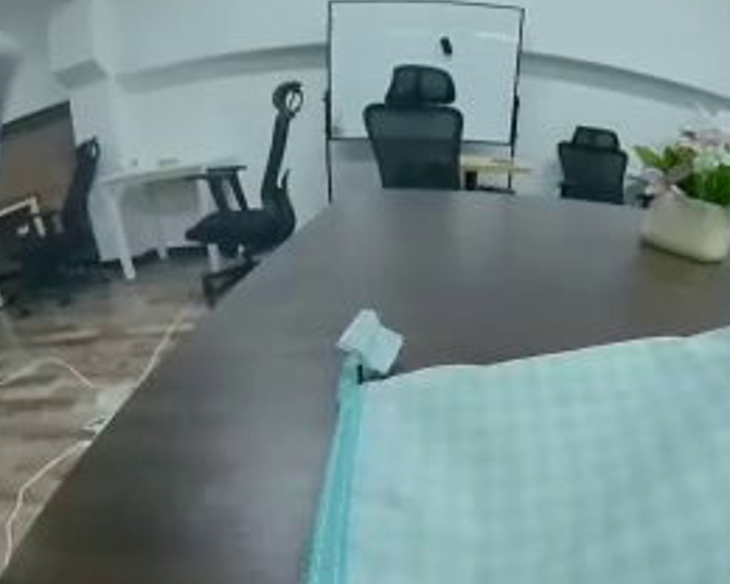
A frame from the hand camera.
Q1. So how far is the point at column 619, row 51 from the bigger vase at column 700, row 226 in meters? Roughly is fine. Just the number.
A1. 3.1

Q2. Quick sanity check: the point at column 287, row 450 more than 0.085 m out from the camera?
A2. yes

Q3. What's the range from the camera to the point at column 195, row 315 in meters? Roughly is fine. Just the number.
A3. 2.5

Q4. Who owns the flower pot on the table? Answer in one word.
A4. Unknown

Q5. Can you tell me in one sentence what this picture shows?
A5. An office or meeting room with a dark table holding a light teal checked fabric item and a pot of flowers, with black office chairs and a whiteboard behind it.

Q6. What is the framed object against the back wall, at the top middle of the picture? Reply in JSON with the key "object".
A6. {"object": "whiteboard"}

